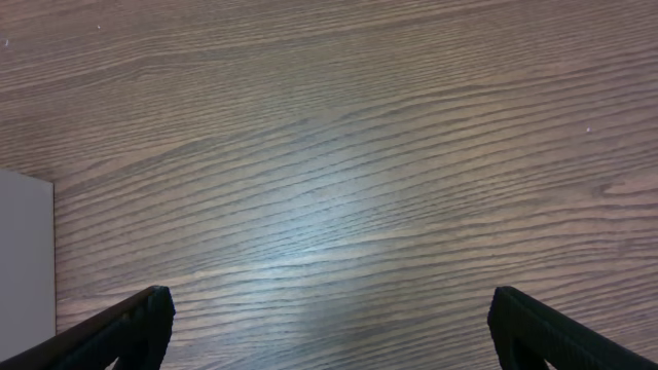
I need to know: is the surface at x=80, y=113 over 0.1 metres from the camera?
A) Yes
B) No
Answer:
A) Yes
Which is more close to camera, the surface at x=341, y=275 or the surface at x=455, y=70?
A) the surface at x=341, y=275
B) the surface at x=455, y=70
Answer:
A) the surface at x=341, y=275
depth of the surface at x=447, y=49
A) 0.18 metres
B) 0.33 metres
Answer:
B) 0.33 metres
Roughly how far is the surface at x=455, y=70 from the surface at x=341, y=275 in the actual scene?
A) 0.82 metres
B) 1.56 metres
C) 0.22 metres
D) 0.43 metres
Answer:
C) 0.22 metres
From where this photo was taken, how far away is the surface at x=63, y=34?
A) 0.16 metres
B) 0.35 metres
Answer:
B) 0.35 metres
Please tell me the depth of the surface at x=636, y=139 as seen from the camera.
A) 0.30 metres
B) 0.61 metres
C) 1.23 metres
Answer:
A) 0.30 metres
